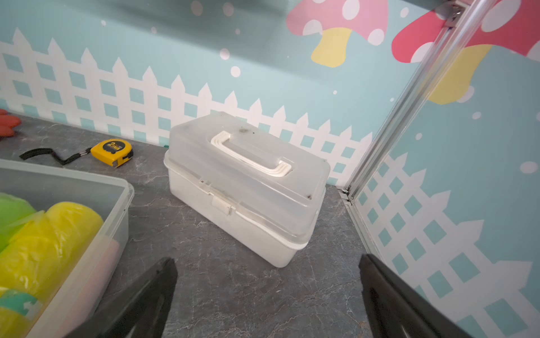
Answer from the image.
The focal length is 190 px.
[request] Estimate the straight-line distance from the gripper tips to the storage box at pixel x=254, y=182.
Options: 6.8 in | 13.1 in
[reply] 6.8 in
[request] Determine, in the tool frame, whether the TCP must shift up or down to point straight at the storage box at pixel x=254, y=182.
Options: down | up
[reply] down
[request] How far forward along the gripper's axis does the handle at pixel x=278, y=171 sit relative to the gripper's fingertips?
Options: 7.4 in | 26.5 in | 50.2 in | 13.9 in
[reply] 7.4 in
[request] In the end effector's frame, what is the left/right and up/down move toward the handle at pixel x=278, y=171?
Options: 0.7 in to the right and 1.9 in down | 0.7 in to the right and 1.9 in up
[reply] 0.7 in to the right and 1.9 in down
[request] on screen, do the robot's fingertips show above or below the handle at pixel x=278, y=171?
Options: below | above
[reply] below
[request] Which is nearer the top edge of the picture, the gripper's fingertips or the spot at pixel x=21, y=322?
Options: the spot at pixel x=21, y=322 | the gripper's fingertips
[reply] the gripper's fingertips
